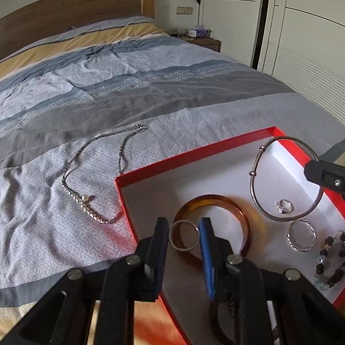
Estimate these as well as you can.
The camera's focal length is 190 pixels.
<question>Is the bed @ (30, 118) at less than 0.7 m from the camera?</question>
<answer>Yes</answer>
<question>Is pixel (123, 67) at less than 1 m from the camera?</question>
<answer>Yes</answer>
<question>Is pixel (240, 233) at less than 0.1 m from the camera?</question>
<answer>No</answer>
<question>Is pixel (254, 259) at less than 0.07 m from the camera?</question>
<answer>No</answer>
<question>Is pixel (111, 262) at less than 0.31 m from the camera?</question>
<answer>Yes</answer>
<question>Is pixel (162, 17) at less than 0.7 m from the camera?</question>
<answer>No</answer>
